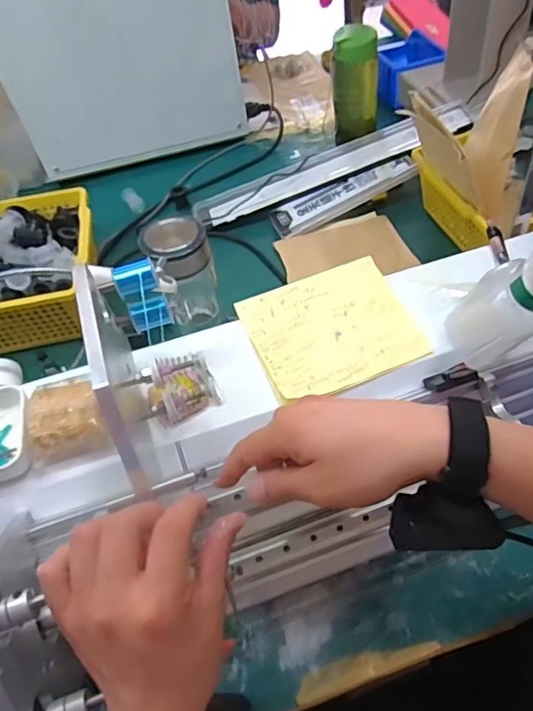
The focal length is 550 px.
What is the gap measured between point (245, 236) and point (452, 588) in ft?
1.953

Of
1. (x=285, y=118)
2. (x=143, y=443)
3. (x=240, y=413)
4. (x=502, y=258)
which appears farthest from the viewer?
(x=285, y=118)

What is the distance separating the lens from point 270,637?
491 mm

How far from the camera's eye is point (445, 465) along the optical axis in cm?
31.2

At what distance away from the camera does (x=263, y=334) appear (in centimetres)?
53.9

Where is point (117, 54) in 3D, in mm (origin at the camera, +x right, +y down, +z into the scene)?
(-226, -471, 935)

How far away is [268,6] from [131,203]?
0.721 metres

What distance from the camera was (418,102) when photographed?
0.717m

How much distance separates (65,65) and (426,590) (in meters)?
0.920

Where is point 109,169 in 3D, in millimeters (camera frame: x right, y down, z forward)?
(-267, -323, 1029)

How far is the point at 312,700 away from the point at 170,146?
0.937 m

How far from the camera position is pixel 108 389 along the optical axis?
36.3 cm

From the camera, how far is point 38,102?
949mm

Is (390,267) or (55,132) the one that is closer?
(390,267)

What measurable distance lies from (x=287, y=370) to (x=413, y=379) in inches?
4.71

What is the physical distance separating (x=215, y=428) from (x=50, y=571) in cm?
18.1

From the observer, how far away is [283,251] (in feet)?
2.753

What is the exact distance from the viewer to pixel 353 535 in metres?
0.477

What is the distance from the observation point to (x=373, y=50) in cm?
83.1

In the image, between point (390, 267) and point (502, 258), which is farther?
point (390, 267)

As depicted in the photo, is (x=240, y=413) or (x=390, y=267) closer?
(x=240, y=413)

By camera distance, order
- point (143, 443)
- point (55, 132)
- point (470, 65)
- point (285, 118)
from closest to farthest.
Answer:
point (143, 443) < point (470, 65) < point (55, 132) < point (285, 118)

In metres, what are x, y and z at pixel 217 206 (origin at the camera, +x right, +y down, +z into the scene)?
(-0.071, -0.234, 0.905)
